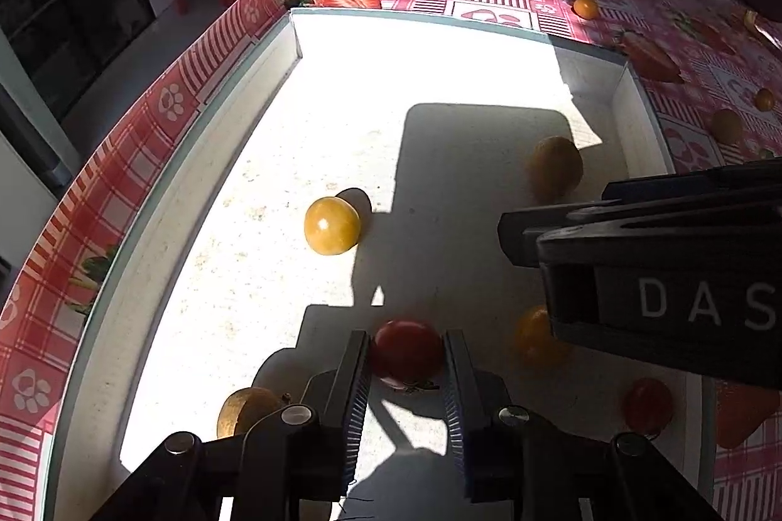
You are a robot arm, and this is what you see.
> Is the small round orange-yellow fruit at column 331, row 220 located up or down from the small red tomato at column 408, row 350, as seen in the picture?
up
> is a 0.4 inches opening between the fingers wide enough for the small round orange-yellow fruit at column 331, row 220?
No
